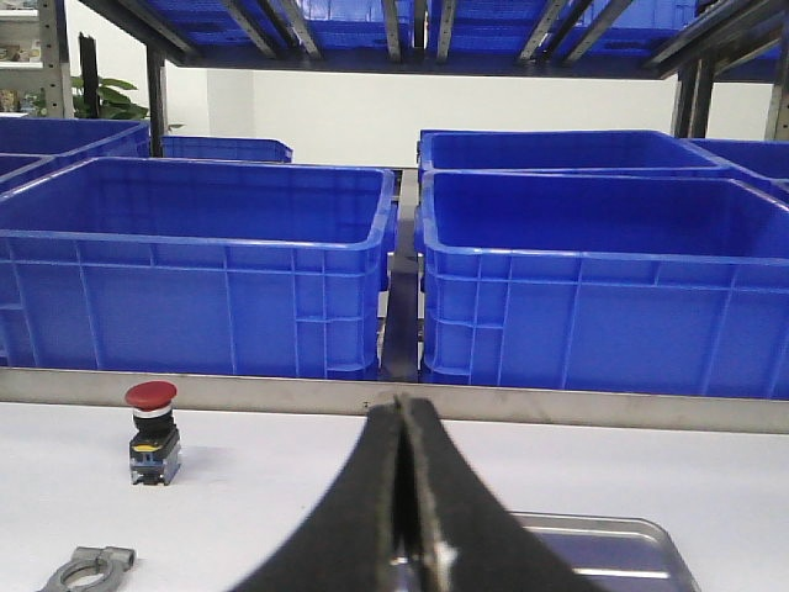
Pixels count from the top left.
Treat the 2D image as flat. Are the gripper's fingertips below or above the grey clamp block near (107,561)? above
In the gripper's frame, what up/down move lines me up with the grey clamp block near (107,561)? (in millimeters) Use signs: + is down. 231
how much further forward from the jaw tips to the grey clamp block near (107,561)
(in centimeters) 20.2
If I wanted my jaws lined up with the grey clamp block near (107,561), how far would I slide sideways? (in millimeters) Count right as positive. -184
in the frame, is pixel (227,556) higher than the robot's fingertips no
